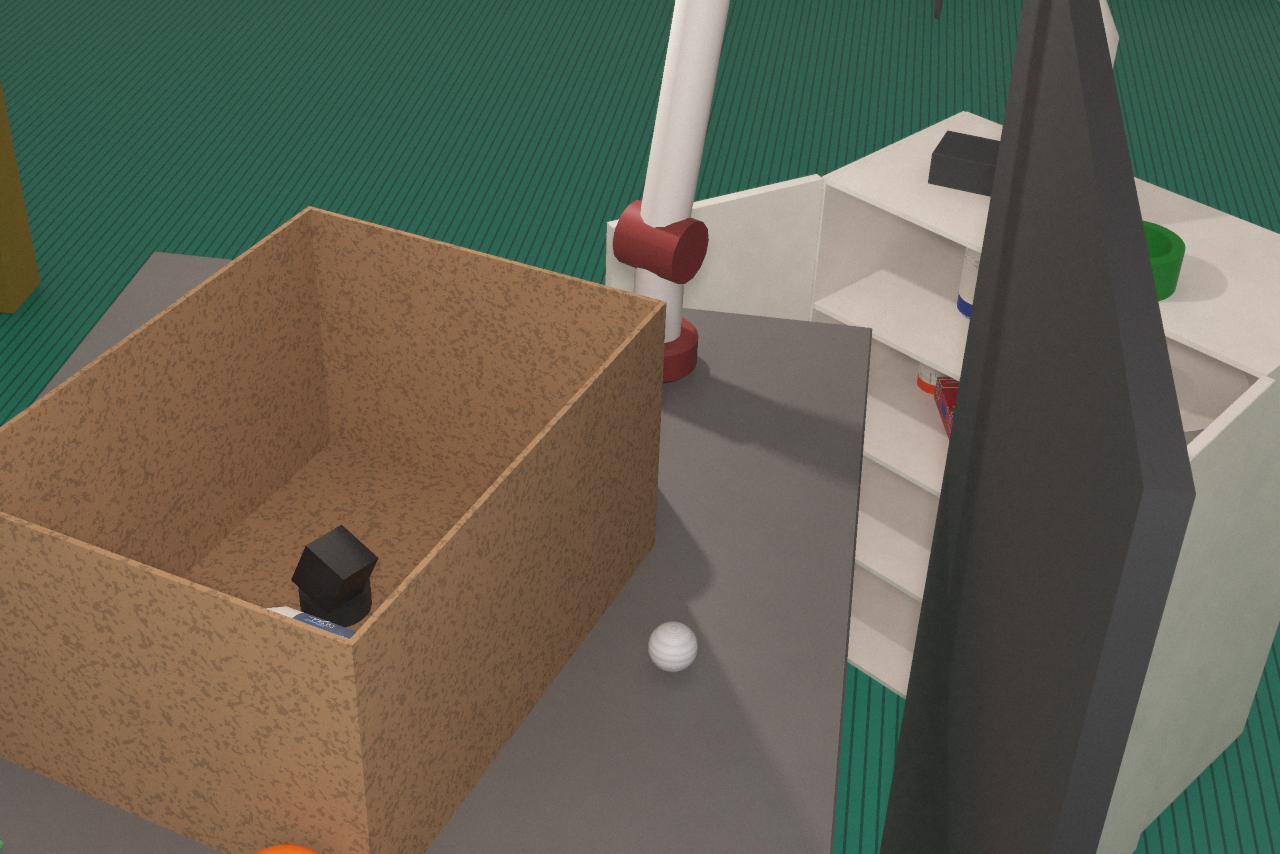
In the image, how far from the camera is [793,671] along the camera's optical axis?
1.20m

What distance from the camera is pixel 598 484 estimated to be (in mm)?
1161

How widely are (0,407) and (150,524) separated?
1.78 meters

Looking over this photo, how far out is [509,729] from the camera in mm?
1132

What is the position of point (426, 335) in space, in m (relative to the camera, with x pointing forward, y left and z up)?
(1.297, 0.164, 0.070)

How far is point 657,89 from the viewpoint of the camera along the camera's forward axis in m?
3.97

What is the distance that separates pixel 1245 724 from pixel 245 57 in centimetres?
280.3

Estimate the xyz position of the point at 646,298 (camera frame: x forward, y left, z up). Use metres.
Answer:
(1.189, -0.005, 0.091)

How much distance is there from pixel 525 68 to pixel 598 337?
2.94 m

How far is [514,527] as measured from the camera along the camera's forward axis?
1.04m

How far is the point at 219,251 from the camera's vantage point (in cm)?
327.6

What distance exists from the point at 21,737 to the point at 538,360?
1.456 feet

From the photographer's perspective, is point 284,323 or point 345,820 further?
point 284,323

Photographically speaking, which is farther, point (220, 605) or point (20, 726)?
point (20, 726)

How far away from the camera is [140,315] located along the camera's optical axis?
156.4 cm

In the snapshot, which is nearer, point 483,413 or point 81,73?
point 483,413

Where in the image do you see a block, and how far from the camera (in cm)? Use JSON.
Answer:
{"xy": [334, 568], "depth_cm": 117.6}

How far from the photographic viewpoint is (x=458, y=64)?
4053 mm
